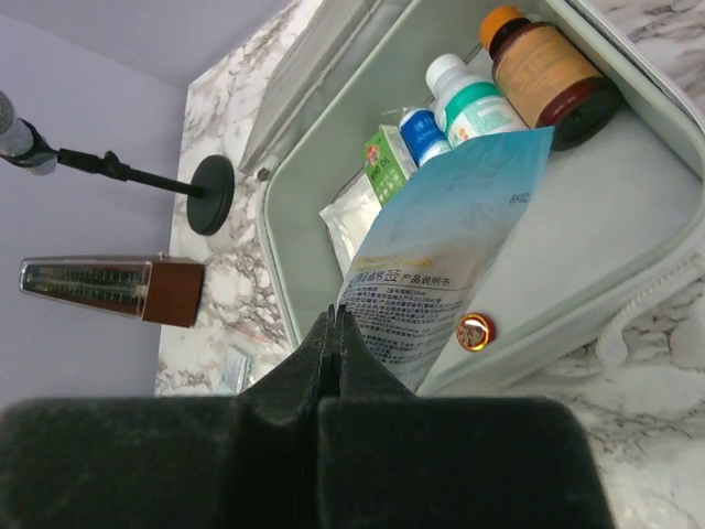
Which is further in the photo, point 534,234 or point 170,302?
point 170,302

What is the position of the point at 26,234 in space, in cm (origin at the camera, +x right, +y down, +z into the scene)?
(-46.5, -4.6, 60.5)

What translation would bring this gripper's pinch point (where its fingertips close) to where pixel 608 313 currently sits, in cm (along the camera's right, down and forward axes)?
(11.6, 0.1, 3.8)

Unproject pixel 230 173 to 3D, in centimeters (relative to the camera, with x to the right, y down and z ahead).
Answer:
(-16.8, -12.6, 58.2)

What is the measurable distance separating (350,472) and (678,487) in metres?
0.260

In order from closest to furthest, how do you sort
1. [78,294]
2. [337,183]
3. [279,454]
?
[279,454] < [337,183] < [78,294]

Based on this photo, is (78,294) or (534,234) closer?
(534,234)

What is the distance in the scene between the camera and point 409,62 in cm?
30.9

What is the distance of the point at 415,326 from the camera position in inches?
5.74

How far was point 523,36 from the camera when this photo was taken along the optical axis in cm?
24.8

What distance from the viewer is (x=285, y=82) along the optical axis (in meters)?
0.390

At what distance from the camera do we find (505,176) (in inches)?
5.59

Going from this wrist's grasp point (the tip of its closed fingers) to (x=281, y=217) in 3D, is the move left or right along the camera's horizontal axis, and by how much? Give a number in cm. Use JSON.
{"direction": "left", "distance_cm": 5.7}

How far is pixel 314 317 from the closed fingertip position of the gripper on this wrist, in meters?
0.182

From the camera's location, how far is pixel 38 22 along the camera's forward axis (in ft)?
2.019

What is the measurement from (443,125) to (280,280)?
0.164 meters

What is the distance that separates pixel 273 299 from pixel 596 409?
331mm

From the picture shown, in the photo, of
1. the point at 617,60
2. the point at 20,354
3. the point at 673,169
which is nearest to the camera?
the point at 617,60

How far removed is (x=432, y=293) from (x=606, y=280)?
84 millimetres

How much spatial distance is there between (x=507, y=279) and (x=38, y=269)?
1.737 ft

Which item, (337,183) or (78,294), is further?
(78,294)

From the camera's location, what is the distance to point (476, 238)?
0.143 m

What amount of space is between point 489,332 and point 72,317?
0.620 meters

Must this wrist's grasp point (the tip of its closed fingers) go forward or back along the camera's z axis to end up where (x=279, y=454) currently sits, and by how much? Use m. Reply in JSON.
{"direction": "back", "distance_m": 0.102}

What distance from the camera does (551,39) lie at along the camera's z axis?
24.0 centimetres

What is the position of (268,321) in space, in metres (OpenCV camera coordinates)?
(-0.097, 0.060, 0.481)

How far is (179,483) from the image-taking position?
3.0cm
